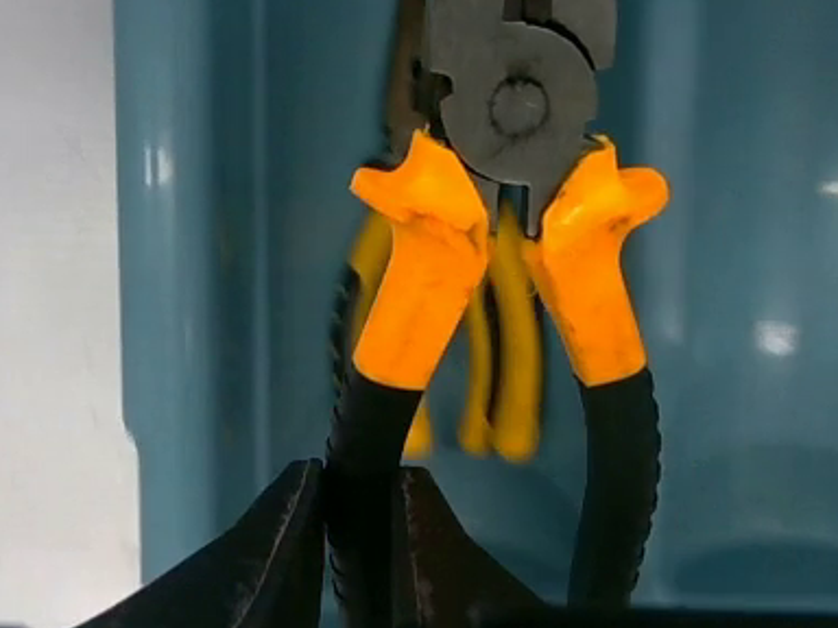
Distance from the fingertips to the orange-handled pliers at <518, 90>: 7cm.
